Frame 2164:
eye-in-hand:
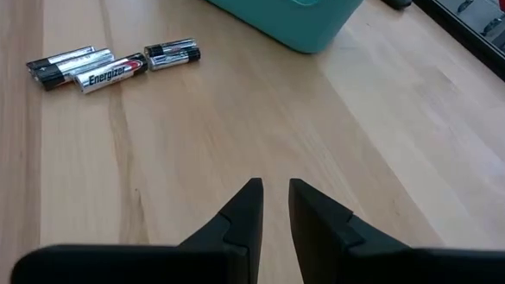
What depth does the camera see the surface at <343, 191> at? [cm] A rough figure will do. 20 centimeters
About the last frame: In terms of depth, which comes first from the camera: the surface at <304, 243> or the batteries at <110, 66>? the surface at <304, 243>
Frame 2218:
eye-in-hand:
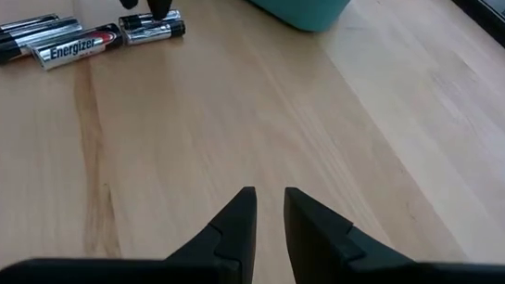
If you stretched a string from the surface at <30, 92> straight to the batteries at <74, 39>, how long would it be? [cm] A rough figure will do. 4 centimeters
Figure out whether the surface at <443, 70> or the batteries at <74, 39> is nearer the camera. the batteries at <74, 39>
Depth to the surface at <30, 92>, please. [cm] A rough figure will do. 16 centimeters
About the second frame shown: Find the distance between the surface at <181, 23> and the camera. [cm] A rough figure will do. 21 centimeters
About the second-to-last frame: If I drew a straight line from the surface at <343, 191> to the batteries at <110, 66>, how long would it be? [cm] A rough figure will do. 19 centimeters
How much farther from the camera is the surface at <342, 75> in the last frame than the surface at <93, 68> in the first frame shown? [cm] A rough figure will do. 6 centimeters
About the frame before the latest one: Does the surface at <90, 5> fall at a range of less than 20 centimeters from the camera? no
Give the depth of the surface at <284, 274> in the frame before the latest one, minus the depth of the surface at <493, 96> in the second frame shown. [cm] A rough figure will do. -16 centimeters
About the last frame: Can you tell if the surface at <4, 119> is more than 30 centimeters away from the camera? no
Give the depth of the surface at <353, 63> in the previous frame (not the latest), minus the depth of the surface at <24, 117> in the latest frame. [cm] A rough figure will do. 16 centimeters
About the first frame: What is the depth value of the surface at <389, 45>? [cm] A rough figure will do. 36 centimeters
